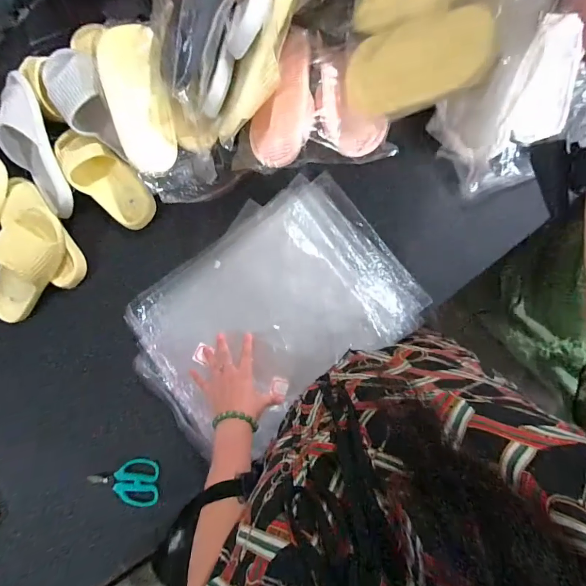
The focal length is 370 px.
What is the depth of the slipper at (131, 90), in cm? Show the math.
Edge pixels: (118, 25), (155, 175)
Real size across the line of sight ≈ 25.5 cm
Apparent size = √((155 − 118)² + (175 − 25)²) = 154 px
Depth = focal length × real size / apparent size = 370 × 25.5 / 154 = 61.3 cm
